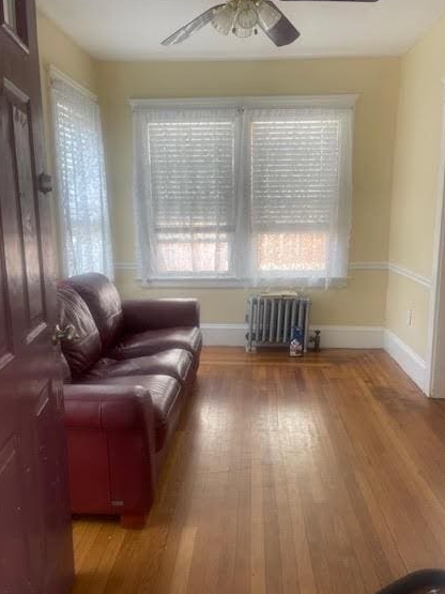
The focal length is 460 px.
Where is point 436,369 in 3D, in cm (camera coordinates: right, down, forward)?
(159, 54, 338)

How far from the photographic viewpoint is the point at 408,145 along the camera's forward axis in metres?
4.02

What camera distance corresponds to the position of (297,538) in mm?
1946

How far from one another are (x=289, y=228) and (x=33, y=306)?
3432 millimetres

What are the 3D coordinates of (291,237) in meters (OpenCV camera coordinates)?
(0.67, -0.58, 4.49)

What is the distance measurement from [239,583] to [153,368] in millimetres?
1260

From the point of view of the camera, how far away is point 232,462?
2.56 meters

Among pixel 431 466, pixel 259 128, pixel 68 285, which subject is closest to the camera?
pixel 431 466

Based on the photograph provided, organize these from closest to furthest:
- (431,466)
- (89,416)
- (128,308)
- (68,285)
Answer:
(89,416)
(431,466)
(68,285)
(128,308)

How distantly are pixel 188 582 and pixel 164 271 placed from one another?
3.26 metres

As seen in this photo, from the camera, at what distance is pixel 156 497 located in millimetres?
2239

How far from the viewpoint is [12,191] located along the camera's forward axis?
1.18 m

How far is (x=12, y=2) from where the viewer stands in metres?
1.28

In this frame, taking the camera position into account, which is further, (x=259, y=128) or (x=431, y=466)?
(x=259, y=128)

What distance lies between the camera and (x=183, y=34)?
2770 millimetres

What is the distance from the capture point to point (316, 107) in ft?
14.0

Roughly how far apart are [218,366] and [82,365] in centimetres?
170

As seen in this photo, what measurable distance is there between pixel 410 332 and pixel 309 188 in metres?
1.61

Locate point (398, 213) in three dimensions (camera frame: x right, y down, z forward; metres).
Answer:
(1.63, -0.77, 4.26)

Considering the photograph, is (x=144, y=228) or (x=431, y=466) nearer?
(x=431, y=466)

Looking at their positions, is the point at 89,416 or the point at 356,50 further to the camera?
the point at 356,50

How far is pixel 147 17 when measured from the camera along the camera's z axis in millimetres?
3363

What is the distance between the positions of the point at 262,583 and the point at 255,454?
96cm
